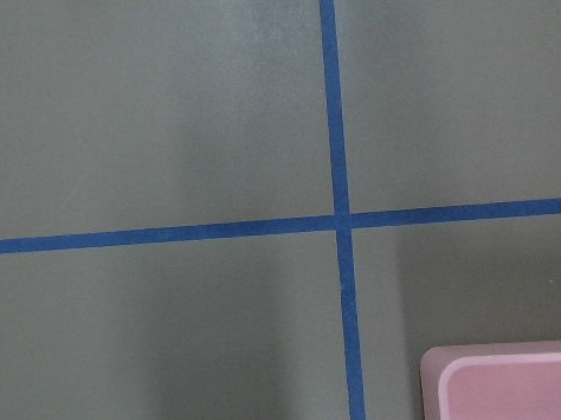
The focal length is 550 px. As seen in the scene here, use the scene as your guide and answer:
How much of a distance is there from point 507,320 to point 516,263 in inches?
1.43

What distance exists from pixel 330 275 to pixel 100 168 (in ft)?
0.580

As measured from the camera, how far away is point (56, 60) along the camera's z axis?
1.290 ft

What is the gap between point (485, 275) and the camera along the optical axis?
0.353 meters

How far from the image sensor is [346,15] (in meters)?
0.380

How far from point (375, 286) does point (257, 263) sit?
79 mm

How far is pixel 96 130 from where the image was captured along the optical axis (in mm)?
385

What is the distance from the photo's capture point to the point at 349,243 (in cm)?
36.2

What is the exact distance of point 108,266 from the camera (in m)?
0.373

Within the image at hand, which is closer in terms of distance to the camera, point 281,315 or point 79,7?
point 281,315

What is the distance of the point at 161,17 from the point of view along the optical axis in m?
0.390

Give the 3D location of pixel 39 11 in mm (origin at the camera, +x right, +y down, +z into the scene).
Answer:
(-177, -147, 398)

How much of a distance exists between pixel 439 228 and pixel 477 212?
26 mm

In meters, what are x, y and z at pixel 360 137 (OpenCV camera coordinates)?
(0.053, -0.048, 0.370)

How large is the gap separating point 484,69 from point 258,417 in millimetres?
273

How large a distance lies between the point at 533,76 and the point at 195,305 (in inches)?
10.61

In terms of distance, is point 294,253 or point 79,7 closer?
point 294,253

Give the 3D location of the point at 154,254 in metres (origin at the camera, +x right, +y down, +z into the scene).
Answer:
(-0.086, 0.031, 0.372)

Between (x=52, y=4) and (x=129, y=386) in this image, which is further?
(x=52, y=4)

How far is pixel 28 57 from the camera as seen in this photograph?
0.395 m

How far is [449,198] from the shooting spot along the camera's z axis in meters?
0.361
